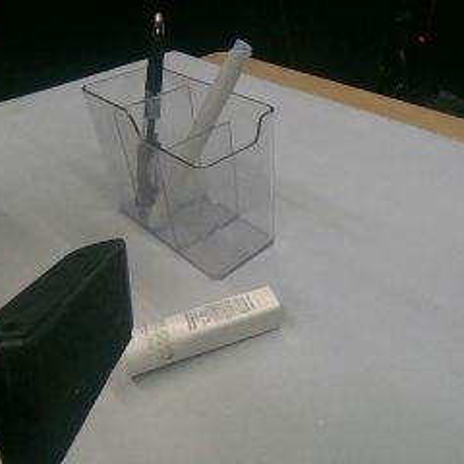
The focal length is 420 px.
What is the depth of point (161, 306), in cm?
26.3
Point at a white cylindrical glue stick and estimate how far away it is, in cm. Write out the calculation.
Location: (246, 314)
Edges: (194, 308), (208, 350)
Span in the image = √((208 - 194)² + (350 - 308)²) = 44 px
Actual span ≈ 2.4 cm
Distance = focal length · actual span / span in the image = 420 · 2.4 / 44 = 22.9 cm
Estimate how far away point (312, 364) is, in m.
0.228
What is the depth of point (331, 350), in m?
0.235
